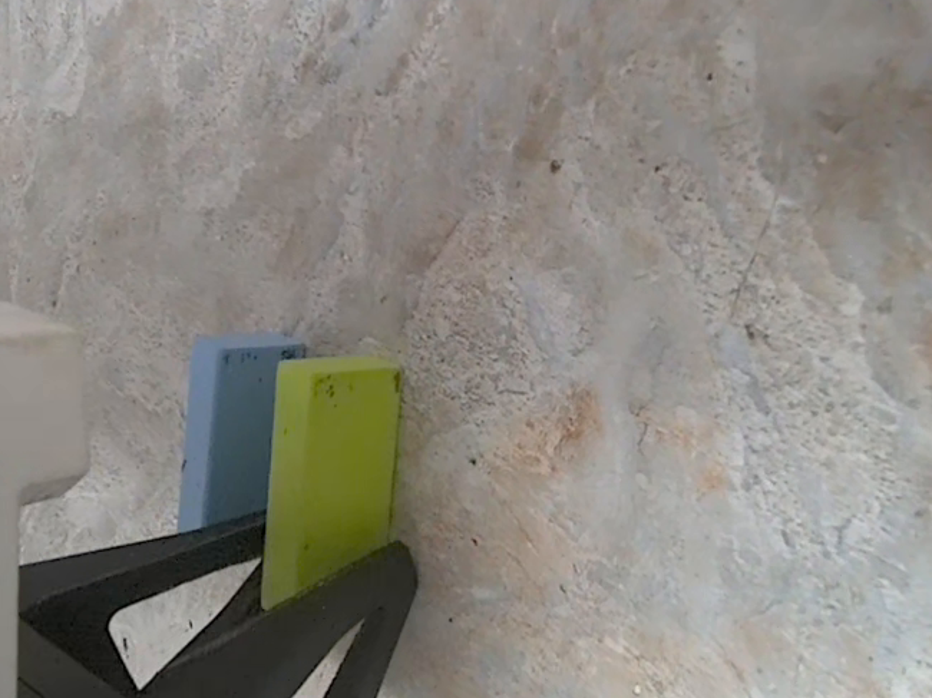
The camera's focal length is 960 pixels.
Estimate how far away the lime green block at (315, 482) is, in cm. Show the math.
True span ≈ 3.1 cm
Edge pixels: (270, 479), (391, 487)
Apparent span = √((391 − 270)² + (487 − 479)²) = 121 px
Depth = focal length × true span / apparent span = 960 × 3.1 / 121 = 24.6 cm
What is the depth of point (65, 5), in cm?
38.2
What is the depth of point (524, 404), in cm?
22.5
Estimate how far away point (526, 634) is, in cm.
22.5
